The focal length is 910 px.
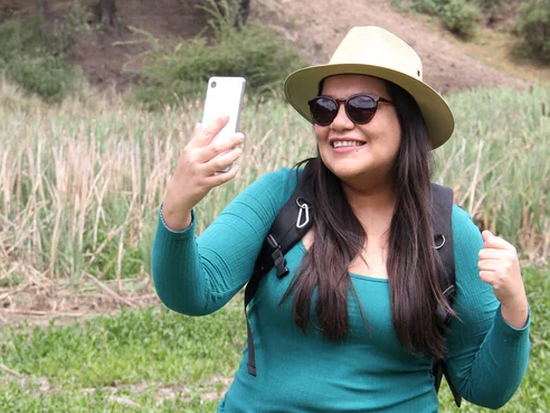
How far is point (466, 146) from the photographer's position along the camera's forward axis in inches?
315

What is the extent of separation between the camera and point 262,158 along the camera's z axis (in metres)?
7.74

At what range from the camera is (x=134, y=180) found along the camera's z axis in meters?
6.89

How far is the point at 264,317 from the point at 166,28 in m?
23.1

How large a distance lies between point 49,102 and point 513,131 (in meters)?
11.2

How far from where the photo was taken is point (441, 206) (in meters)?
2.19

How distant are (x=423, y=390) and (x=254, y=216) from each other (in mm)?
568

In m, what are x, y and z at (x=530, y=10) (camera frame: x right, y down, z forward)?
(8.37, -6.41, 29.66)

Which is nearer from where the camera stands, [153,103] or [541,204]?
[541,204]

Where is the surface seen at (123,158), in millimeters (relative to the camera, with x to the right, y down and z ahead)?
(-1257, -399, 7591)

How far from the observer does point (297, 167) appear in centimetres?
228

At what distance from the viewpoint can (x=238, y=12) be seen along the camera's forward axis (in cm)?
2212

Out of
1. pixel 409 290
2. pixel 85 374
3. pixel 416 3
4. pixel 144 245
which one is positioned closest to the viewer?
pixel 409 290

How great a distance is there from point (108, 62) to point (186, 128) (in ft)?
51.0

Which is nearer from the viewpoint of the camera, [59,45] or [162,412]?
[162,412]

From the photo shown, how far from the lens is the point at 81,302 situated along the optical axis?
611 centimetres

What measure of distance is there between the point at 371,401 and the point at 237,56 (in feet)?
51.0

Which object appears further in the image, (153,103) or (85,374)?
(153,103)

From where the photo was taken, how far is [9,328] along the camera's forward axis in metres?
5.38

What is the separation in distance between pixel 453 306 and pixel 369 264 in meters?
0.22

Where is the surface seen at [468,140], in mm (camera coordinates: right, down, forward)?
(1753, -596, 8190)

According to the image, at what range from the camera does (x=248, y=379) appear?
2.10 meters

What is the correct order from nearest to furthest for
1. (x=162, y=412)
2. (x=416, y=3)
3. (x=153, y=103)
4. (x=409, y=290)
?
(x=409, y=290) → (x=162, y=412) → (x=153, y=103) → (x=416, y=3)
